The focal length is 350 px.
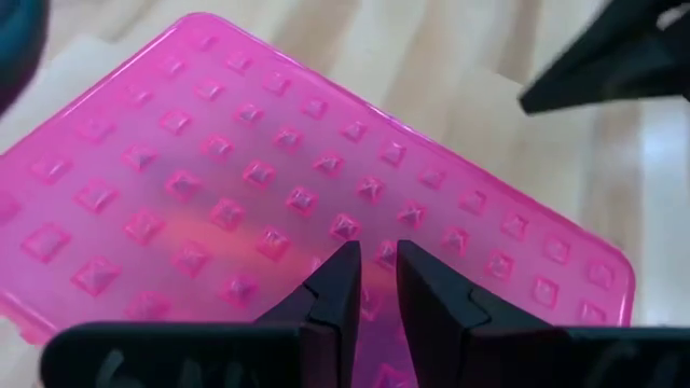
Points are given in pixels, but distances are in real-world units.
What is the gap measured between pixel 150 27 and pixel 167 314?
0.539 feet

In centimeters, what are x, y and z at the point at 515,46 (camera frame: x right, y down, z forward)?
(11.2, -10.0, 23.1)

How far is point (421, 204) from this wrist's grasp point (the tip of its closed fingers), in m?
0.03

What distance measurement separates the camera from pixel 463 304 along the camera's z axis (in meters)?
0.07

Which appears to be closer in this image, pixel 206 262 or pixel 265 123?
pixel 206 262

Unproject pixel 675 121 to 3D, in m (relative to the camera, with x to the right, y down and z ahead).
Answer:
(0.218, -0.050, 0.230)

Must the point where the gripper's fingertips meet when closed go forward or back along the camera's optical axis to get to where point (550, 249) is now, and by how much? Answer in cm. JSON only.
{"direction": "forward", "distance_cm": 2.5}

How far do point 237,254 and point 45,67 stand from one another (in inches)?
5.89

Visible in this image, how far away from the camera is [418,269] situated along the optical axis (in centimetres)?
8.2

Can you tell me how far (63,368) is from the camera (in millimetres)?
36

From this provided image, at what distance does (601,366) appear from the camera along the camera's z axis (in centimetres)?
3.6

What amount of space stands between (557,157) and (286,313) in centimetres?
19.8

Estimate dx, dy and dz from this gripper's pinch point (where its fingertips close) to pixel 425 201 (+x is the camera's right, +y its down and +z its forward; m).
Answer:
(0.020, -0.018, 0.025)

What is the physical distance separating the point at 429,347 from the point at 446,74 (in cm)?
17.9

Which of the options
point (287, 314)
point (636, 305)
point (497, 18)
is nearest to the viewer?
point (287, 314)

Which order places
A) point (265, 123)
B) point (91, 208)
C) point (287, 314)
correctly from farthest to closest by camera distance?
point (265, 123)
point (91, 208)
point (287, 314)

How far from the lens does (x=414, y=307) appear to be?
84mm

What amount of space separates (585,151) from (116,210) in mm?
239

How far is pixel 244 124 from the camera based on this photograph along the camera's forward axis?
0.13 m

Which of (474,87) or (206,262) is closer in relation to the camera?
(206,262)

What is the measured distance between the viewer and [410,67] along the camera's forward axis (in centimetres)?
21.0

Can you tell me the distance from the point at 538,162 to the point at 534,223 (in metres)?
0.08

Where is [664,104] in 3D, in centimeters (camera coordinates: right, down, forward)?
(21.5, -6.3, 23.4)

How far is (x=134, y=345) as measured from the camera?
35 mm

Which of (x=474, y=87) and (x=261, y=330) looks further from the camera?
(x=474, y=87)

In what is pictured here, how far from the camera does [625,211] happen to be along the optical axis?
0.642ft

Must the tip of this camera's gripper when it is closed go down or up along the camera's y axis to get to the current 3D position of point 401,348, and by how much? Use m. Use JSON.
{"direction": "down", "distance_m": 0.029}
